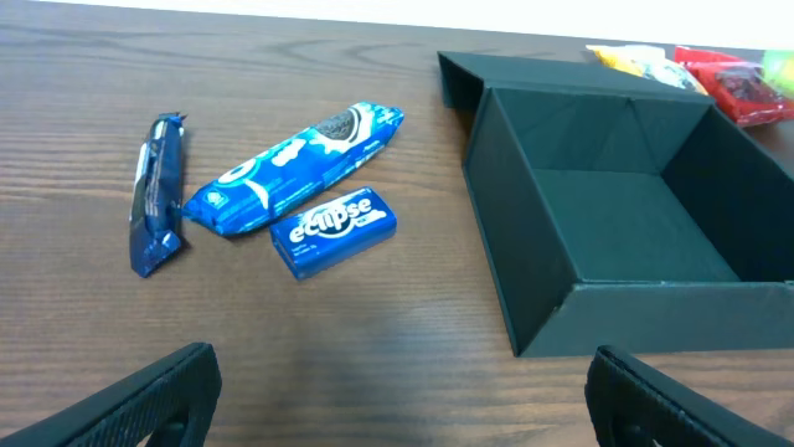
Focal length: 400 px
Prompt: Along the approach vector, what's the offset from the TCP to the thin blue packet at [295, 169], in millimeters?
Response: 197 mm

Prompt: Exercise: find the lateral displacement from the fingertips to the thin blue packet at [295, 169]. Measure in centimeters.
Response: left 7.2 cm

